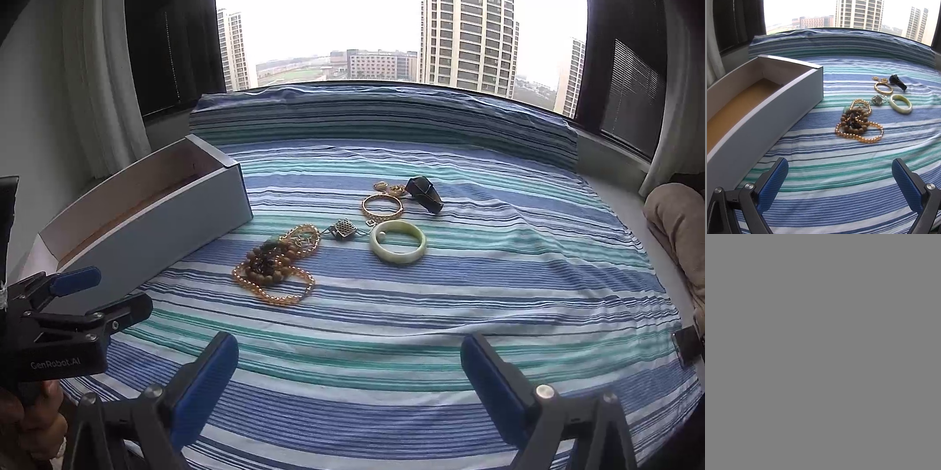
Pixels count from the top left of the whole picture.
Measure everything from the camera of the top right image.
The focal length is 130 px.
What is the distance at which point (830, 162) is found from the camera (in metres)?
0.232

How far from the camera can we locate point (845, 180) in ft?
0.671

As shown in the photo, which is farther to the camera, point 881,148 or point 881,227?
point 881,148

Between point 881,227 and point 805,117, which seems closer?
point 881,227

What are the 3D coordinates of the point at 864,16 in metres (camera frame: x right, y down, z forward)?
(0.232, -0.658, 0.607)

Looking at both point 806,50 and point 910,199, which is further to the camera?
point 806,50

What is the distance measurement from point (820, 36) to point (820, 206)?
682mm

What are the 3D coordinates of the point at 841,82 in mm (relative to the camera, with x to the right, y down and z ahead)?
(56, -118, 423)

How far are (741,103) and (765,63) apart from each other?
0.165 meters

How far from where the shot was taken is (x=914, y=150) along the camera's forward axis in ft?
0.742

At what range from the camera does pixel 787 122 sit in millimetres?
276

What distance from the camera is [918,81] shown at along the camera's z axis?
0.454 metres

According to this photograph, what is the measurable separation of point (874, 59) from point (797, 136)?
0.574m

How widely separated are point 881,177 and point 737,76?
1.739 ft

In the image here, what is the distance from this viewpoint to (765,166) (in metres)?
0.227

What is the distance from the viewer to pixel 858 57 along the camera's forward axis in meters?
0.601

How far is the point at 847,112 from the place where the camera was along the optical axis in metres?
0.304

